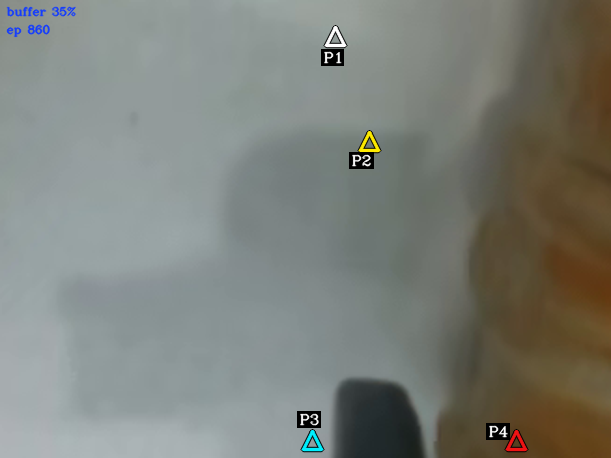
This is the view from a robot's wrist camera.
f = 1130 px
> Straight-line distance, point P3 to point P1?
about 2.3 inches
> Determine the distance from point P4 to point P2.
about 1.7 inches
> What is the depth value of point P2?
about 5.9 inches
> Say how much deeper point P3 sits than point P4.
about 1.4 inches
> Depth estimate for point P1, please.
about 5.7 inches
